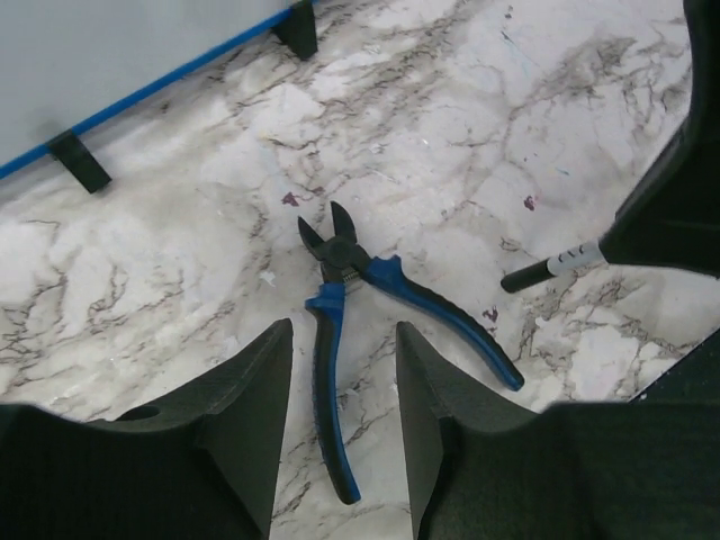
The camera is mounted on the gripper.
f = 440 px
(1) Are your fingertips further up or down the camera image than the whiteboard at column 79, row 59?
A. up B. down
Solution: B
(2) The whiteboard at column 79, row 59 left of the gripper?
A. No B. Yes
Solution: B
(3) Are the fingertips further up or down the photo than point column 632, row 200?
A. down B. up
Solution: A
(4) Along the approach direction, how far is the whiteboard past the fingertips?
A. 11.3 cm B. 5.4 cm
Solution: A
